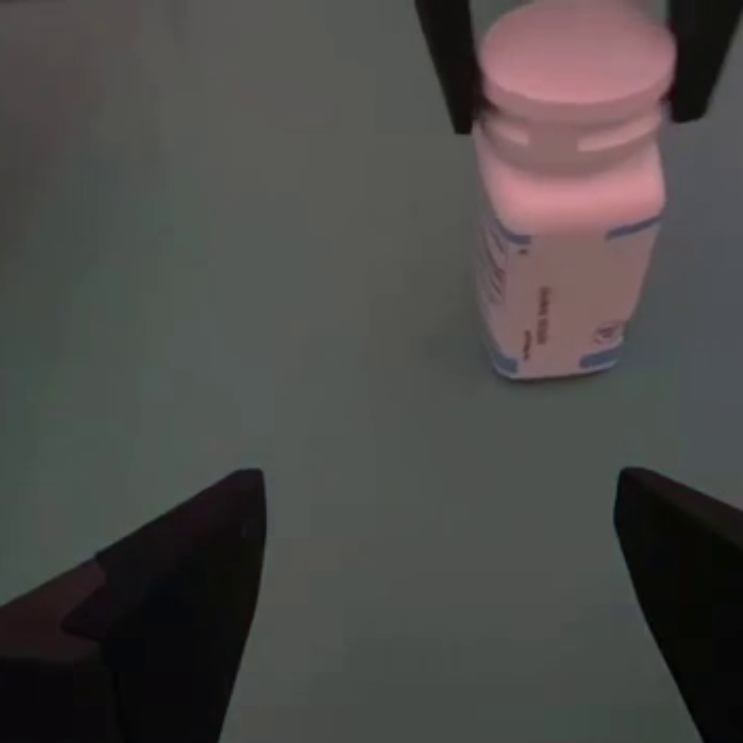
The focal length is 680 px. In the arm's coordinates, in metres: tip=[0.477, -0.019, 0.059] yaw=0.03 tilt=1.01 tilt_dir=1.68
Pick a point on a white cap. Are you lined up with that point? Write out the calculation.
White cap: pixel (578, 53)
Spot straight below the gripper: (459, 632)
Error right in the picture ~ 0.034 m
Error up in the picture ~ 0.085 m
Picture right, in the arm's axes = (cos(yaw), sin(yaw)) = (cos(0.03), sin(0.03)) = (1.000, 0.030)
Picture up, in the arm's axes = (-sin(yaw), cos(yaw)) = (-0.030, 1.000)
Move = error right * picture right + error up * picture up = 0.034 * (1.000, 0.030) + 0.085 * (-0.030, 1.000) = (0.031, 0.086) m
Goal = tip + move = (0.477, -0.019) + (0.031, 0.086) = (0.508, 0.067) m
Distance to move = sqrt(0.031**2 + 0.086**2) = 0.091 m
Lined up (within 0.02 m)? 0.091 >= 0.02, so no
